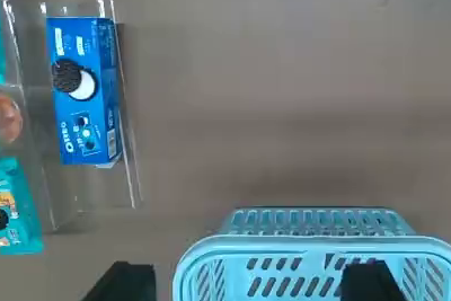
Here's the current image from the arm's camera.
Relative to the photo, should the blue box at x=79, y=90 be pushed down or up so it arrives at the blue basket at x=320, y=221?
down
Is a gripper opening of 200mm wide enough to fit around the blue box at x=79, y=90?
Yep.
Which direction, right or left, would a robot push the blue box at x=79, y=90 to get it to the blue basket at x=320, y=221?
right
